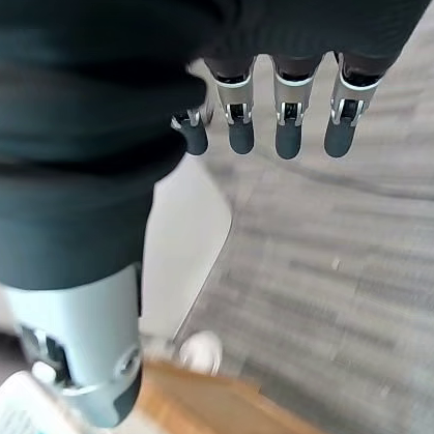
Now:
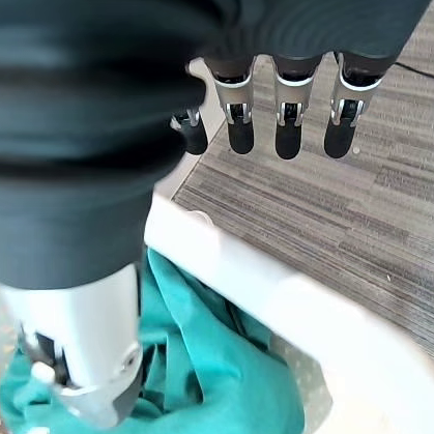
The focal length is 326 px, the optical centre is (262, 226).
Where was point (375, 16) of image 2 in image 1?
on the gripper
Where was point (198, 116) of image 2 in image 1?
on the gripper
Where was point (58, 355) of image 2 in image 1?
on the gripper
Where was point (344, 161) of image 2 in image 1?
[327, 277]
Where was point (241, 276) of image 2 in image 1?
out of view
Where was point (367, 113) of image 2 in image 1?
[340, 232]
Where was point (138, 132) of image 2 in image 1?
on the gripper
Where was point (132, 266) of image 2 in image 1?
on the gripper
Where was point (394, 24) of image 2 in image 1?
on the gripper
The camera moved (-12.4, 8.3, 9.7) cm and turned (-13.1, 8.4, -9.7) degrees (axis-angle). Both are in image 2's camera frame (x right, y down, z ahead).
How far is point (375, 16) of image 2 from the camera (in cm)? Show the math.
In image 1: it moves with the camera, so can't triangulate
Depth by eye: about 6.7 cm
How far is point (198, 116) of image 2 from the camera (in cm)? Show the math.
In image 1: it moves with the camera, so can't triangulate
Depth by eye: about 13.7 cm
